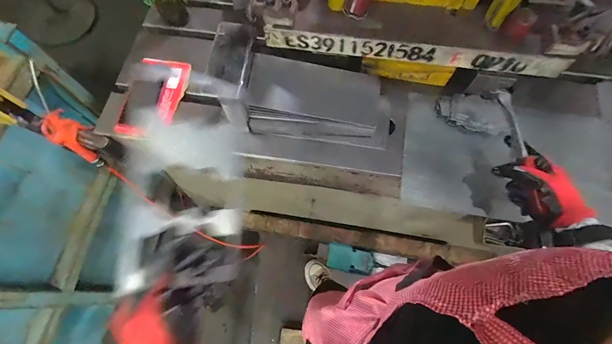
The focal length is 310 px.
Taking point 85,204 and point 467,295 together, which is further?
point 85,204

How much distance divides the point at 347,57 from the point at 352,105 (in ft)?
0.327

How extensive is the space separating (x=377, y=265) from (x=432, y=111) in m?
0.860

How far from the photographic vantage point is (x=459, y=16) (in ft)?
2.016

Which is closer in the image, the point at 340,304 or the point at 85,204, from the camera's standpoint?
the point at 340,304

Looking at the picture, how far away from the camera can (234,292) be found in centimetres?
148.9

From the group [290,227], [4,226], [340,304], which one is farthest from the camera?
[290,227]

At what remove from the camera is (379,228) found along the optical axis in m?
1.257

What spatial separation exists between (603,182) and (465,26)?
16.23 inches

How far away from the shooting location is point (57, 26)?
6.283ft

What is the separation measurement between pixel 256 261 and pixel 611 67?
1.342 meters

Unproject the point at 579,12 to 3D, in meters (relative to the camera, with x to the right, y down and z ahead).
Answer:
(0.611, -0.356, 0.684)

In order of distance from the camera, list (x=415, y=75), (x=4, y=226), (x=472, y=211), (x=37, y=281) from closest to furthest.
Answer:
1. (x=472, y=211)
2. (x=415, y=75)
3. (x=4, y=226)
4. (x=37, y=281)

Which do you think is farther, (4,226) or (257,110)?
(4,226)

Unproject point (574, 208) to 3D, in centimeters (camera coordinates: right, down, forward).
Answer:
(39.2, 5.4, 44.7)

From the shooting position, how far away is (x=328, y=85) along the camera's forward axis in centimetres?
64.2

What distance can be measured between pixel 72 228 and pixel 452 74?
1.227 meters

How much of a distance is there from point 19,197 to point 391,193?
1007 mm

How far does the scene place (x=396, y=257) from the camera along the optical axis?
1.328 metres

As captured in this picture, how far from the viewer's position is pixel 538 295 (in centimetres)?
21.6

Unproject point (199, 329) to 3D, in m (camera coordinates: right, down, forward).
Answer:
(-0.489, 0.724, 1.411)

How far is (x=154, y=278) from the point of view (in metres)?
0.324

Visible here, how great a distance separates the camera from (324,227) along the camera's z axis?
4.378ft
